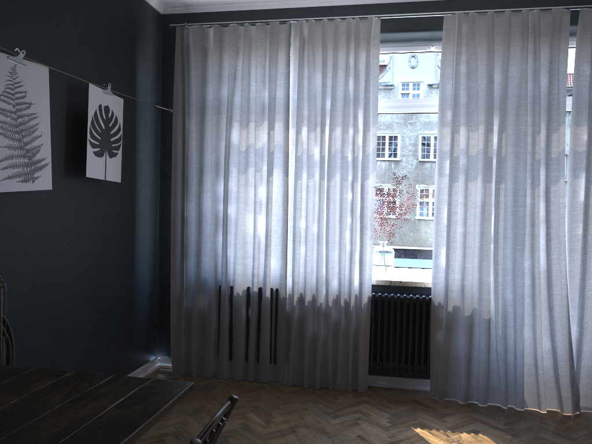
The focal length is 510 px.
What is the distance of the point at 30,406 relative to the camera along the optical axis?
1.60 metres

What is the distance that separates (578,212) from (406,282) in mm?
1276

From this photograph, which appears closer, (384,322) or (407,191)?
(384,322)

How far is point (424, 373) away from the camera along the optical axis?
3.94m

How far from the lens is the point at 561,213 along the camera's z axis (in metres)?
3.54

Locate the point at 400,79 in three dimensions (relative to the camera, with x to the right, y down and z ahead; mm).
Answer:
(836, -1208, 4108)

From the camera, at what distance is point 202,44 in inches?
157

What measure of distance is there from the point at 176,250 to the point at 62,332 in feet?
3.94

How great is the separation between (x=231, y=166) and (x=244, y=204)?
1.08 feet

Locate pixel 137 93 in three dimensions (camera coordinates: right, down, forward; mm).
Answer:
(-1204, -1042, 3903)

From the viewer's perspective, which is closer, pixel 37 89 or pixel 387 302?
pixel 37 89

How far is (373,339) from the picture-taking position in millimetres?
3853

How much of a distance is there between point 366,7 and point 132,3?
1.75 metres

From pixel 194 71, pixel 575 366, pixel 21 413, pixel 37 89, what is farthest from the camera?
pixel 194 71

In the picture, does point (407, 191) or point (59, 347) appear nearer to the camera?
point (59, 347)

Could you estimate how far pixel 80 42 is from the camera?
3.18 m

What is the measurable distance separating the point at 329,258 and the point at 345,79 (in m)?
1.33

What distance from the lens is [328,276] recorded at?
3832mm

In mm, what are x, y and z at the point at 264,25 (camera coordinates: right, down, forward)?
(-240, -1564, 3911)

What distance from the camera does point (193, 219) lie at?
4060 mm

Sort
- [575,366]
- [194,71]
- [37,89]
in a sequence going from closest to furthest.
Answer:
[37,89] → [575,366] → [194,71]

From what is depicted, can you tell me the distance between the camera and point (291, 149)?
3.89 metres

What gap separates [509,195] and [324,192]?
131 centimetres
